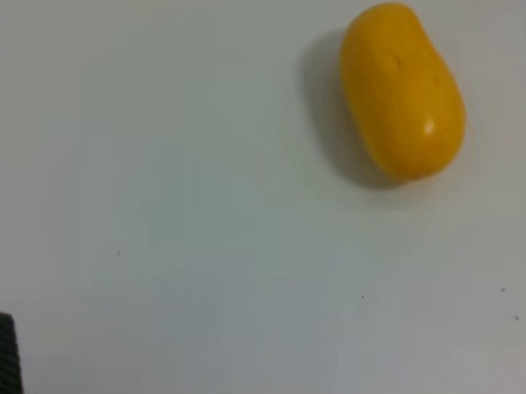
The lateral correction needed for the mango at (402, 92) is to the right.
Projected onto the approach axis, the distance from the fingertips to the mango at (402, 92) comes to 10in.
